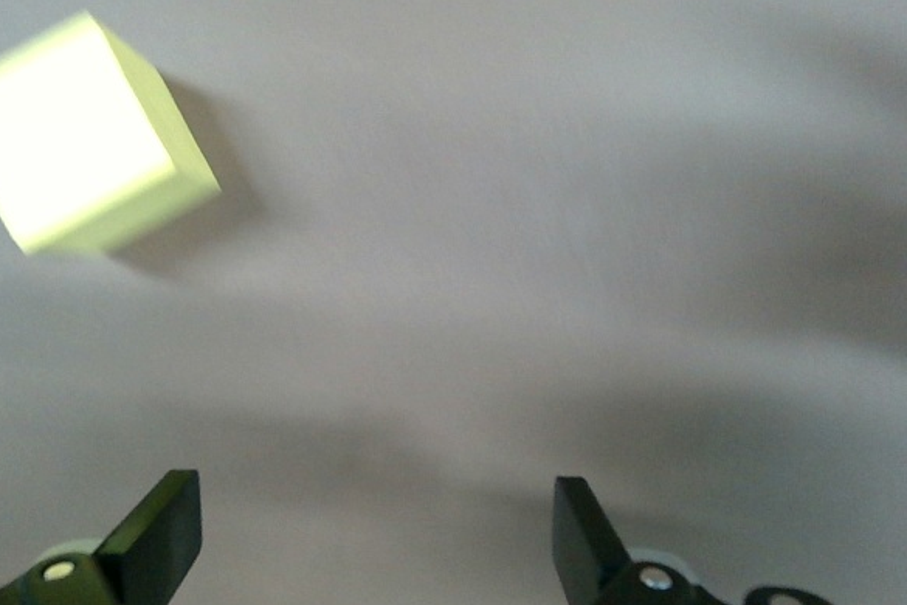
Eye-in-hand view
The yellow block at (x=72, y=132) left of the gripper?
yep
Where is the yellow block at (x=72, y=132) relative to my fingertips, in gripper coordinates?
left 4.3 inches, up 4.3 inches, forward 2.2 inches
